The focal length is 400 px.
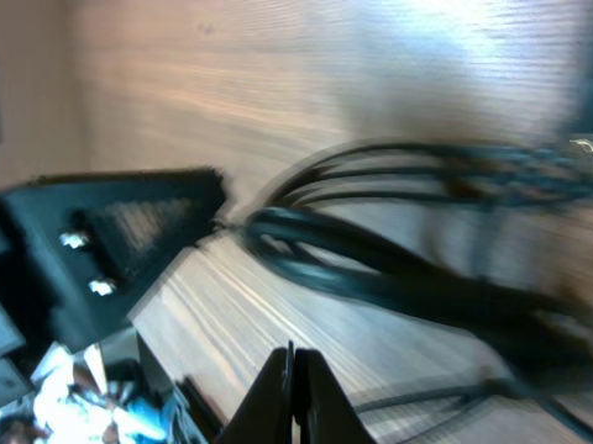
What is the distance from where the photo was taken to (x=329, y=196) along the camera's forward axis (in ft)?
0.767

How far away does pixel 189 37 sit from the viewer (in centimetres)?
32.7

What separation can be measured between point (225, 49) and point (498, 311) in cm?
24.9

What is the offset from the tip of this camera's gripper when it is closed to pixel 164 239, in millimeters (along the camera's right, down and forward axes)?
(-53, -27, 65)

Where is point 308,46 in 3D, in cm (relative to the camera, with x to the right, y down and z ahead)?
(0.7, -9.8, 22.1)

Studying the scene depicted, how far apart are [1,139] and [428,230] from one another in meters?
0.717

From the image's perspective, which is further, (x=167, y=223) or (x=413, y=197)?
(x=413, y=197)

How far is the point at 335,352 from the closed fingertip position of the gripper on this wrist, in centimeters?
17.6

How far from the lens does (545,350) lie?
139 mm

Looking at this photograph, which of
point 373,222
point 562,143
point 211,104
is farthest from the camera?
point 211,104

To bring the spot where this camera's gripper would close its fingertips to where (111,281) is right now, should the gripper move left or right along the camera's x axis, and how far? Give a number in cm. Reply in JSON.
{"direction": "left", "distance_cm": 7.0}

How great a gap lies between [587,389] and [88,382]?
2.353m

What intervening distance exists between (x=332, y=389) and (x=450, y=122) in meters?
0.131

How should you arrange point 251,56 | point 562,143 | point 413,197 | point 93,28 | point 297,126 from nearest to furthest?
point 562,143 → point 413,197 → point 297,126 → point 251,56 → point 93,28

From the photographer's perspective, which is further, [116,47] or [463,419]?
[116,47]

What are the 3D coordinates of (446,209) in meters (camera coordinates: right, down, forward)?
(0.066, -0.006, 0.175)

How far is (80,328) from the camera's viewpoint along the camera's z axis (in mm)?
148

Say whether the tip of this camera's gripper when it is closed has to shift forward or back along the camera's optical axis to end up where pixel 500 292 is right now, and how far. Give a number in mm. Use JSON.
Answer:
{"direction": "forward", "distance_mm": 45}

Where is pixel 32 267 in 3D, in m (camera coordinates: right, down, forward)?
(-0.094, 0.016, 0.142)

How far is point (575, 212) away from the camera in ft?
0.447

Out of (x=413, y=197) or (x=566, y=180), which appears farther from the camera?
(x=413, y=197)

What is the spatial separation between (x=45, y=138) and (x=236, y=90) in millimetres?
549

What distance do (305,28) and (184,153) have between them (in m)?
0.202

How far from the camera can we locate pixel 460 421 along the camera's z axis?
193mm

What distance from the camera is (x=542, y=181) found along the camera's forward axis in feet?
0.467

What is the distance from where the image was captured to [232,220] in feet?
1.096

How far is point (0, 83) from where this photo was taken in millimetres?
620
